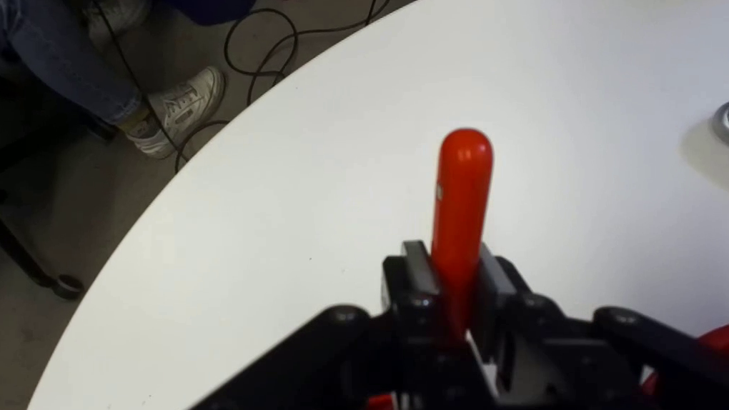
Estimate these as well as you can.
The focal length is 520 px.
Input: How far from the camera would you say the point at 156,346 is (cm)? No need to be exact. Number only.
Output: 35
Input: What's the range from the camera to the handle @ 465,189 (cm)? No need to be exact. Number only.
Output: 14
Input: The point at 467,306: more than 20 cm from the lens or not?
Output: No.
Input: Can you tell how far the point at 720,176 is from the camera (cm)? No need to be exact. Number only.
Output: 28
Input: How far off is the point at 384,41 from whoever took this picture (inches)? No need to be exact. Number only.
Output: 14
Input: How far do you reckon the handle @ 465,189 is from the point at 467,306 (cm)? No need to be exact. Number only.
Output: 4
